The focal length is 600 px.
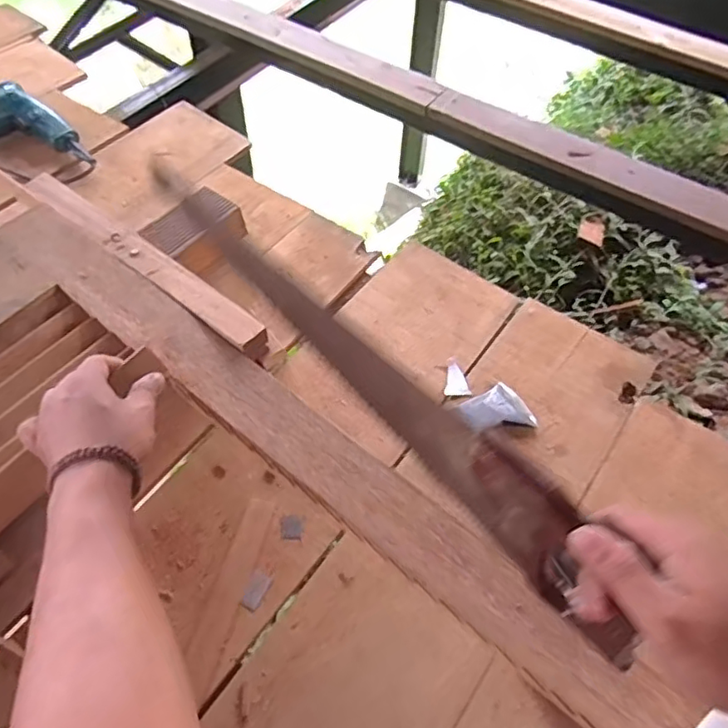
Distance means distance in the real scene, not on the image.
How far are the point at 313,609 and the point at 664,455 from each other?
44.8 centimetres

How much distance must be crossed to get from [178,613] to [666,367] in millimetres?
1848

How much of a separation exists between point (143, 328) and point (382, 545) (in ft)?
0.974

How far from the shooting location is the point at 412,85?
45.07 inches

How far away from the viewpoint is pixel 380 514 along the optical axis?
0.495 metres

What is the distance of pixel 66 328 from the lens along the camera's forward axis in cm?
56.4

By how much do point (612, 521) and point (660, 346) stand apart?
194.9cm

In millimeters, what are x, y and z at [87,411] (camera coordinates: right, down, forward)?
(-200, 35, 431)

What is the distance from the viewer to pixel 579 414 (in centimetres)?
74.2

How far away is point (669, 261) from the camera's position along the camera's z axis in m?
2.176

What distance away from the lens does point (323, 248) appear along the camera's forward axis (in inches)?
34.85

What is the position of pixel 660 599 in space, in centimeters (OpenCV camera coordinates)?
(14.6, 11.6, 29.4)

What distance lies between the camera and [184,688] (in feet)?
1.026

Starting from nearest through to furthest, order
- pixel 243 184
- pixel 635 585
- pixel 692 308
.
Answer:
pixel 635 585 < pixel 243 184 < pixel 692 308

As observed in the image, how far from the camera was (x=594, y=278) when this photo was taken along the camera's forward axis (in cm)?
221.0

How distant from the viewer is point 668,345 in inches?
81.13

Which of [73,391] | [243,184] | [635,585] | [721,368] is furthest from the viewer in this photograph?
[721,368]

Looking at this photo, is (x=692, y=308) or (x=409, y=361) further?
(x=692, y=308)

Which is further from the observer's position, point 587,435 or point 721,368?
point 721,368

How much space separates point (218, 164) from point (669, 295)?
5.787 feet

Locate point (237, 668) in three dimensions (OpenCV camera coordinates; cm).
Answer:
(-12.2, 29.2, 57.2)

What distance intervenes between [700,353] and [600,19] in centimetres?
115.9
